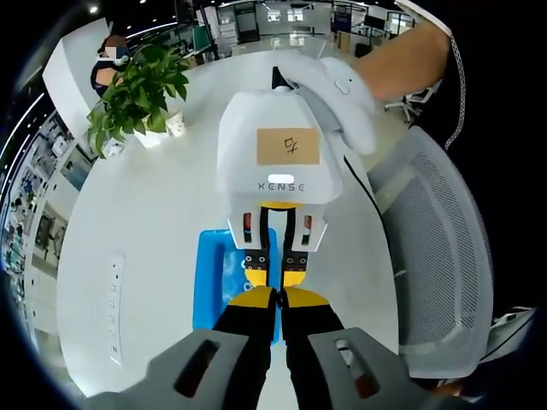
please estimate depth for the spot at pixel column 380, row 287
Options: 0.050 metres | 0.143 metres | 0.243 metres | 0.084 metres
0.243 metres
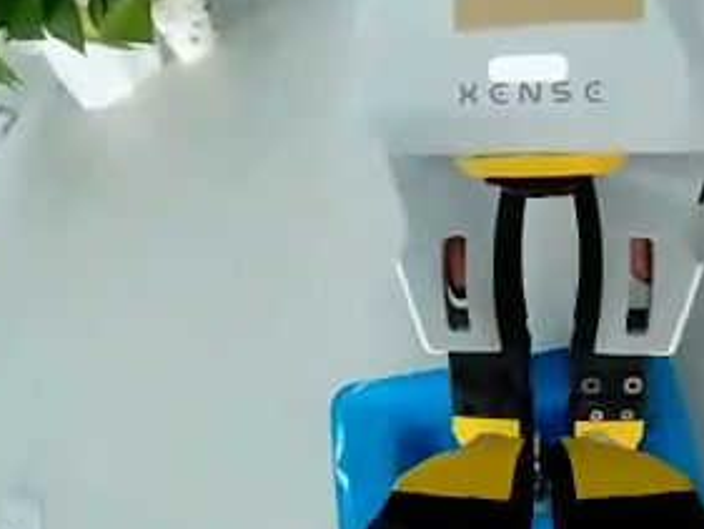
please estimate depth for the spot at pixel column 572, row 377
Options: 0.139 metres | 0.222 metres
0.139 metres
